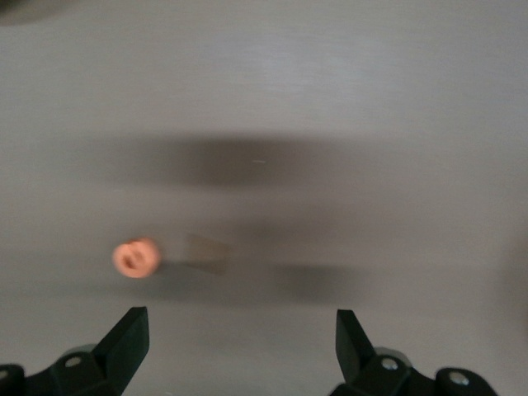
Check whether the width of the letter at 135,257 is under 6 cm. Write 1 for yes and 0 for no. 1
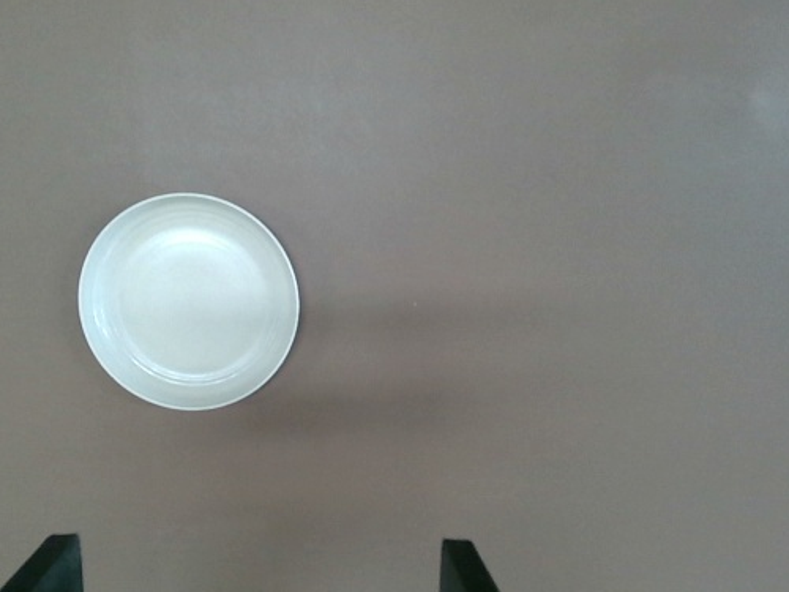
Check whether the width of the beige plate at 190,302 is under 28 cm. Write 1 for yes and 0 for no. 1
